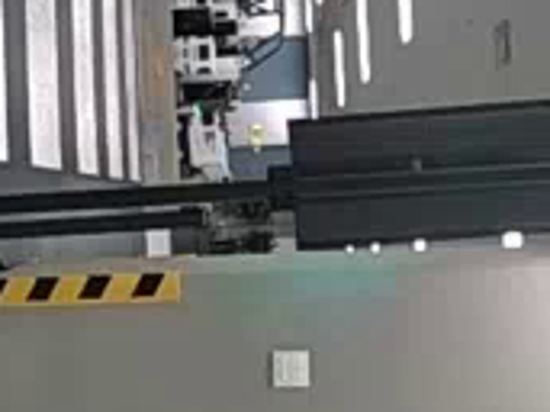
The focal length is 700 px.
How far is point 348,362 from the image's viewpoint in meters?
2.468

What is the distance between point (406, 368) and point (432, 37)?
4.047m

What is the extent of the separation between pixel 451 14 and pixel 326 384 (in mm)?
3759

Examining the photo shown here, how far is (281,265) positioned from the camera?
8.327 ft

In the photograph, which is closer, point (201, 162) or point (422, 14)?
point (422, 14)

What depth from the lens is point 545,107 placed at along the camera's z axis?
72.83 inches

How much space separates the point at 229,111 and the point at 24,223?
596.6 centimetres

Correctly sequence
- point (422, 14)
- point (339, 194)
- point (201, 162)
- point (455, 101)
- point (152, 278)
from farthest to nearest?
point (201, 162) > point (422, 14) > point (455, 101) > point (152, 278) > point (339, 194)

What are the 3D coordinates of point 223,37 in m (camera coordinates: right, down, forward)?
(-0.613, -1.982, 8.077)

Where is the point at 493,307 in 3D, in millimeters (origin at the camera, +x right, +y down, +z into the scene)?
(739, 343, 2476)

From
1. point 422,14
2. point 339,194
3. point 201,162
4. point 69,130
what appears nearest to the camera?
point 339,194

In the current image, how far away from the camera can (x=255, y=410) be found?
96.79 inches

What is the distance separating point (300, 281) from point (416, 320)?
0.416m

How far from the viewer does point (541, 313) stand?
2.479 metres

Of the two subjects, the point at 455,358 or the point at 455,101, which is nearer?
the point at 455,358

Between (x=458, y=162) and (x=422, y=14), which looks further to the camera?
(x=422, y=14)

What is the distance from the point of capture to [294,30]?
27.162 ft

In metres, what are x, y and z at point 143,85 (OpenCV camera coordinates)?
(-1.364, -1.244, 7.056)

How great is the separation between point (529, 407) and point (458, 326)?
0.357 metres

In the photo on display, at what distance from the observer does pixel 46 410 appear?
243.7 centimetres

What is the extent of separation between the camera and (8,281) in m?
2.454

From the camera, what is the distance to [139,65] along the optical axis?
695.0 centimetres

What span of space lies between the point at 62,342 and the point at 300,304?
850 millimetres
